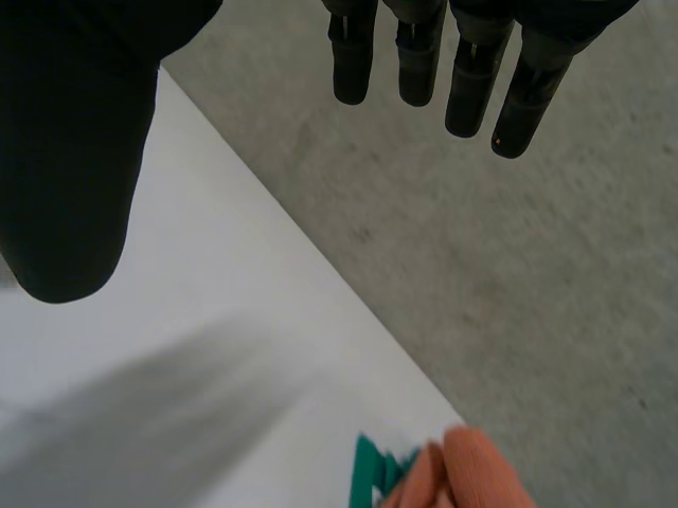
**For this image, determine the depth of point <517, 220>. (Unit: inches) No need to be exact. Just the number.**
23

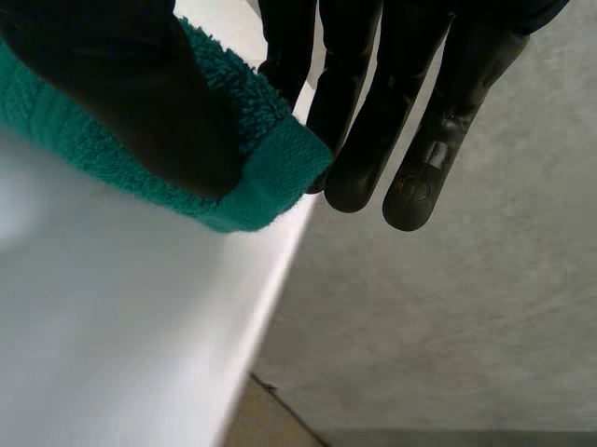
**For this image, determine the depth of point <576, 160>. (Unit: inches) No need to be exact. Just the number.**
23

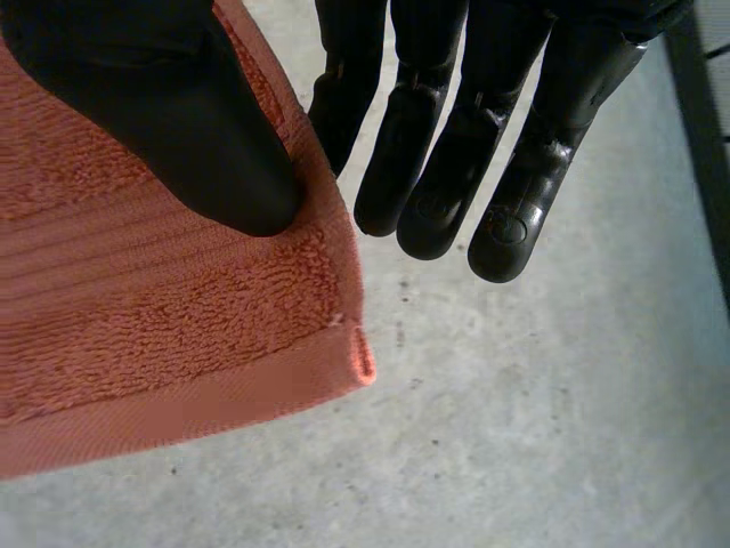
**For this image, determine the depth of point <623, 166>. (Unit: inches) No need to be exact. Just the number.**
36

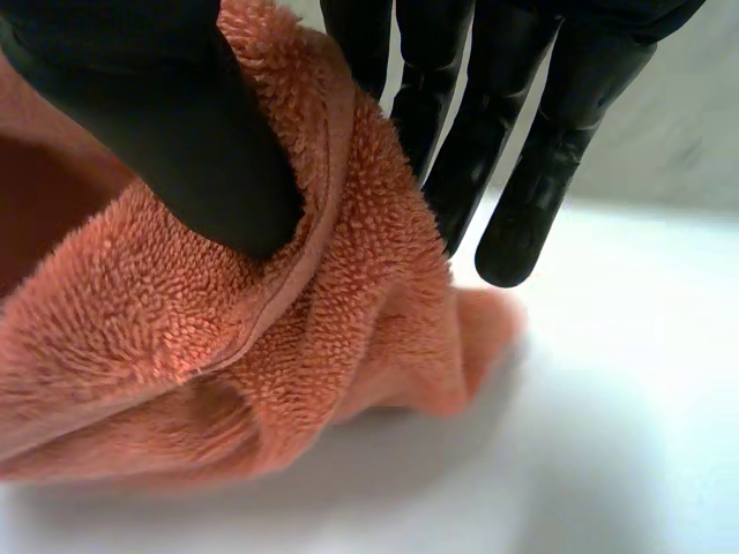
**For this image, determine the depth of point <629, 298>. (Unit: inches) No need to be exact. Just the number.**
15

